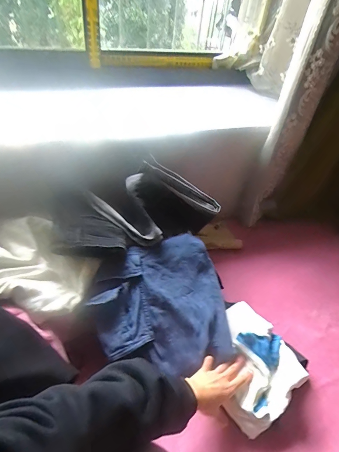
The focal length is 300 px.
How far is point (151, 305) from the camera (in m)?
0.642
